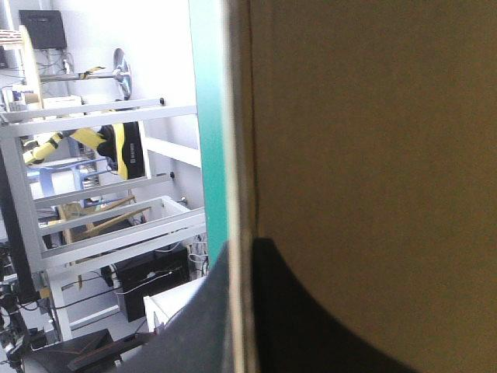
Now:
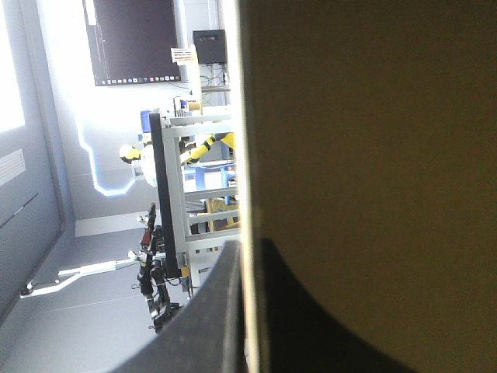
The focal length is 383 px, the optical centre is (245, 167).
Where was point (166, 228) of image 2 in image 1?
[15, 244]
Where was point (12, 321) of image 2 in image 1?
out of view
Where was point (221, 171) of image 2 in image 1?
[73, 170]
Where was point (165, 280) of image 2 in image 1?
[19, 307]
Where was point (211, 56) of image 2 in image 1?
[44, 40]
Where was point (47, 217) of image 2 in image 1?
out of view
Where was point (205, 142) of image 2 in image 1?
[50, 139]
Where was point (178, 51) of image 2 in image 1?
[4, 33]
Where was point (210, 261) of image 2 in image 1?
[74, 276]
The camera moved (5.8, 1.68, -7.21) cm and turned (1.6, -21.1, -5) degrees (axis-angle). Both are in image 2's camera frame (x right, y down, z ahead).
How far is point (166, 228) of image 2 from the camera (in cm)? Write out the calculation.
Match in image 1: (15, 244)
Lens distortion: small
Without the rotation = (15, 244) rotated by (-1.6, 21.1, 5) degrees = (172, 232)
Shift in x = 172 - 166 = 6 px, too small to triangulate
Depth ≈ 213.7 cm
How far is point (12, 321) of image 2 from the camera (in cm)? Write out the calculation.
Match in image 1: out of view, so can't triangulate
Depth ≈ 386.3 cm
